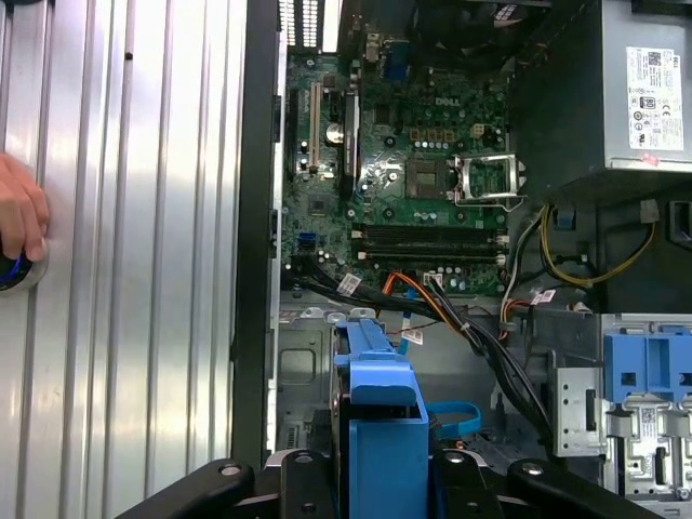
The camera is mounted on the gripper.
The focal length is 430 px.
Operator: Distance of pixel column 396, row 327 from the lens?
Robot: around 38.6 centimeters
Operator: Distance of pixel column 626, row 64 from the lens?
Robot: around 31.5 centimeters
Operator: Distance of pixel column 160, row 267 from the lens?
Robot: around 43.4 centimeters
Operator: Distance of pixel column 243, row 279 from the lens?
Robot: around 26.7 centimeters
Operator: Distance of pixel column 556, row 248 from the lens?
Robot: around 46.1 centimeters
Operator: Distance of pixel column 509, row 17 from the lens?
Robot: around 32.9 centimeters
